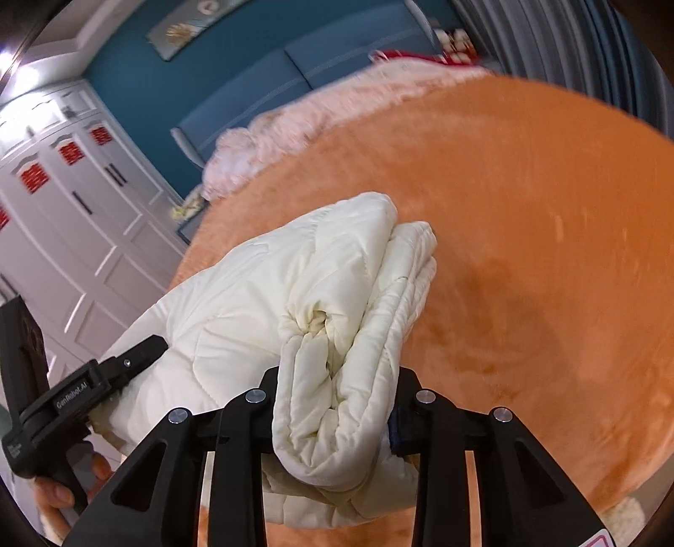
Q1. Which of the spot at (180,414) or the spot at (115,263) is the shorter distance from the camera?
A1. spot at (180,414)

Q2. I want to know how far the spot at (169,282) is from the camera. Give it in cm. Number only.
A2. 152.0

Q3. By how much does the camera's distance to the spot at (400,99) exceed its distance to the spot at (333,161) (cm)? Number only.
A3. 21.9

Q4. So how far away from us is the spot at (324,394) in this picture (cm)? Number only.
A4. 8.2

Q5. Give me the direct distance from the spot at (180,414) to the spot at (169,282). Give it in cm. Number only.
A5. 182.4

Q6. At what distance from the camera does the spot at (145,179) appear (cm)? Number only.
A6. 155.0

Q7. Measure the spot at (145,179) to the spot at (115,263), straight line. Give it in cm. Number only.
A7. 85.7

